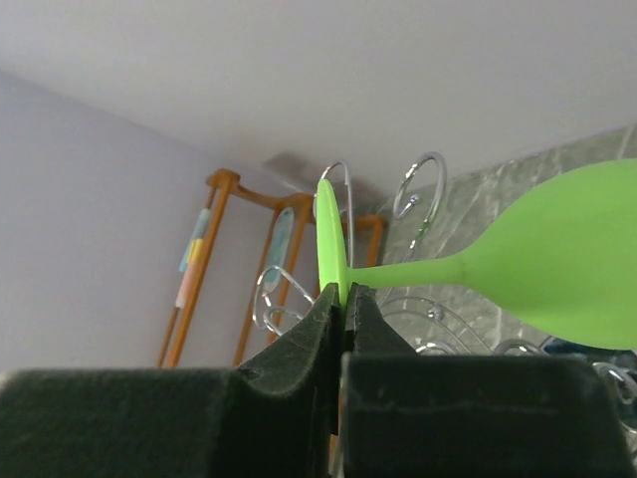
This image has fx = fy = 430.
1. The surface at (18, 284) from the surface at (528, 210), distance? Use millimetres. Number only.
786
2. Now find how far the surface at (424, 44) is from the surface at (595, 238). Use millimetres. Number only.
364
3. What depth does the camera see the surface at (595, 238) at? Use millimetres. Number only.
138
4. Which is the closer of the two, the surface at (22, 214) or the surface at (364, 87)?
surface at (364, 87)
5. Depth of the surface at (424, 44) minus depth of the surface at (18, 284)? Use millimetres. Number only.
-281
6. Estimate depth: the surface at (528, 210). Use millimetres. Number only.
157
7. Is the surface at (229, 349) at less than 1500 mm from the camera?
yes
